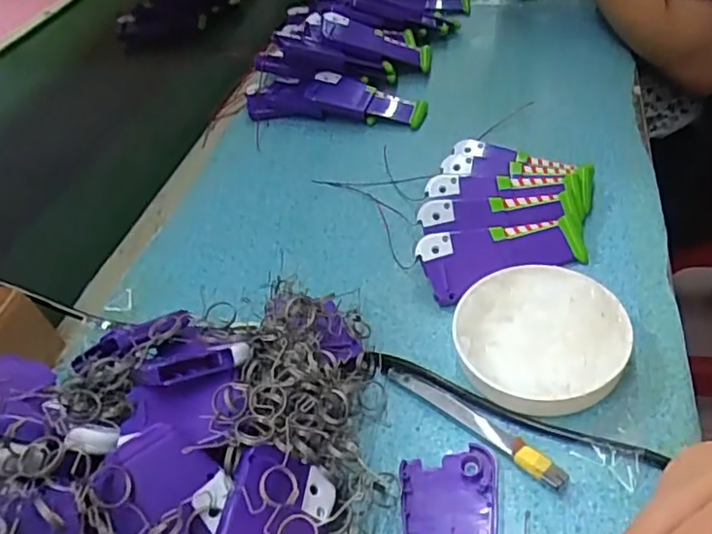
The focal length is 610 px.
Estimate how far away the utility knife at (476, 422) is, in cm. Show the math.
Opposite edges: (392, 369), (564, 484)
Physical size parallel to the image plane ≈ 12.1 cm
Size in pixels = √((564 − 392)² + (484 − 369)²) = 207 px
Depth = focal length × physical size ÷ size in pixels = 610 × 12.1 ÷ 207 = 35.7 cm
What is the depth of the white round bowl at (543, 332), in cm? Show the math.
Opposite edges: (452, 338), (634, 338)
Physical size parallel to the image plane ≈ 11.4 cm
Size in pixels = 634 − 452 = 182 px
Depth = focal length × physical size ÷ size in pixels = 610 × 11.4 ÷ 182 = 38.2 cm
